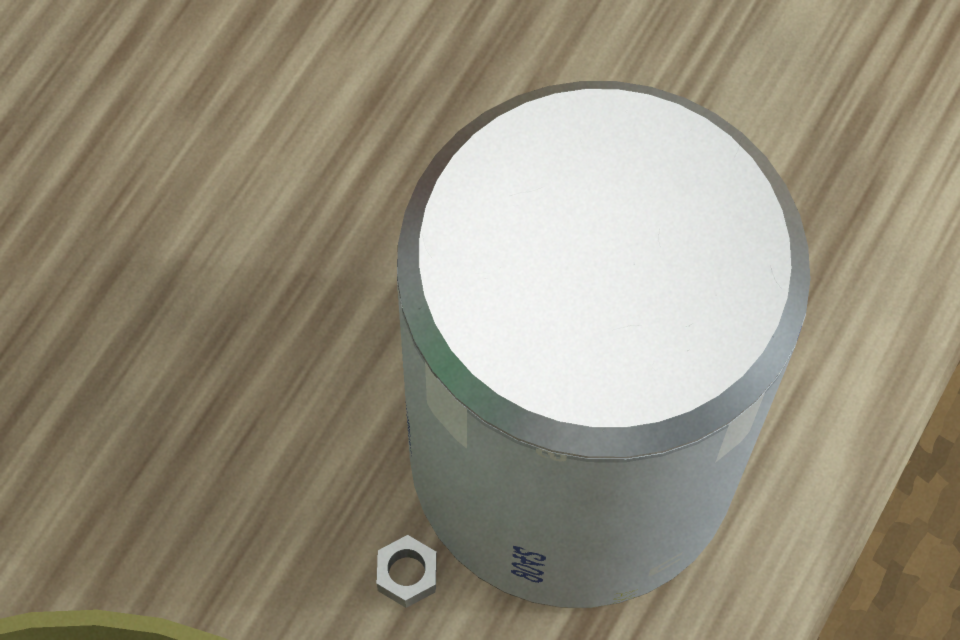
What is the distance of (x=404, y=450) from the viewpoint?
456mm

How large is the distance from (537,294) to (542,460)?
29 millimetres

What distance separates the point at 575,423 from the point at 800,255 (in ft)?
0.172

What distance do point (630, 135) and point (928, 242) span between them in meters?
0.140

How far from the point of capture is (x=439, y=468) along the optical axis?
39.6 cm

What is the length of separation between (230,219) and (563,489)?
0.486ft

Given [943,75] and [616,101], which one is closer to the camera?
[616,101]

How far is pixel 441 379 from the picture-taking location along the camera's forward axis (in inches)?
13.73

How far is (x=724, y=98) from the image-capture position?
1.614 feet

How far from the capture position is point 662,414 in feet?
1.124

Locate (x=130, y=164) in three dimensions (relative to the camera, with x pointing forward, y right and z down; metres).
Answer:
(0.483, -0.084, -0.038)

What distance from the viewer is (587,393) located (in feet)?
1.128

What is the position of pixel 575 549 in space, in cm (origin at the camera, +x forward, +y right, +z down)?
(39.6, 1.9, 4.5)

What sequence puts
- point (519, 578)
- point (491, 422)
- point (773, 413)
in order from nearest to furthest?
point (491, 422), point (519, 578), point (773, 413)

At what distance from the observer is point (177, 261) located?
0.474 m

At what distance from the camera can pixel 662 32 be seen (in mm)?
499

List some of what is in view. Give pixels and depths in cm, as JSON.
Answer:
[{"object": "can", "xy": [592, 335], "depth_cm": 34.8}]

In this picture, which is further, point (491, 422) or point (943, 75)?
point (943, 75)
